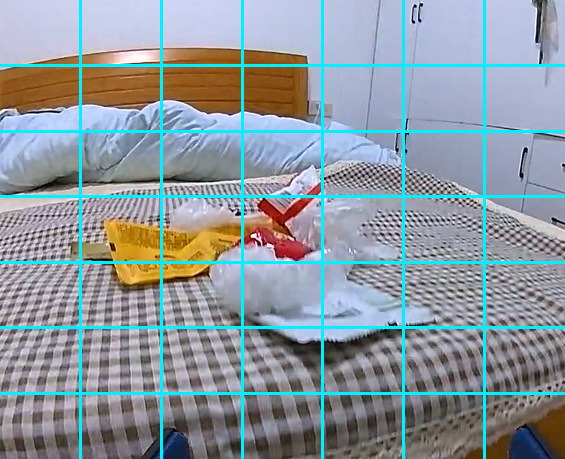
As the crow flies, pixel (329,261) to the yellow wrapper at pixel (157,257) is 18 cm.
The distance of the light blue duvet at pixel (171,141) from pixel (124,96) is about 114 cm.
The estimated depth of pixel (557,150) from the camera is 118 cm.
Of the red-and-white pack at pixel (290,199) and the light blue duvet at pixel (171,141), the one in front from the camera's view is the red-and-white pack.
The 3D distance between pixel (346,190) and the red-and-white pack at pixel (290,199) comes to 50 cm.
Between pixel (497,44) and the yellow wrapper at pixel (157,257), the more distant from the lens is pixel (497,44).
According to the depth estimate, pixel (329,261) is 25 cm from the camera.
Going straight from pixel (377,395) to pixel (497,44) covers 172 cm.
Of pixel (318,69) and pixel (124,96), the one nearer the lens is pixel (124,96).
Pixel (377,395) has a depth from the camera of 21 cm.
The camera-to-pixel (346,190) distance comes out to 92 cm.
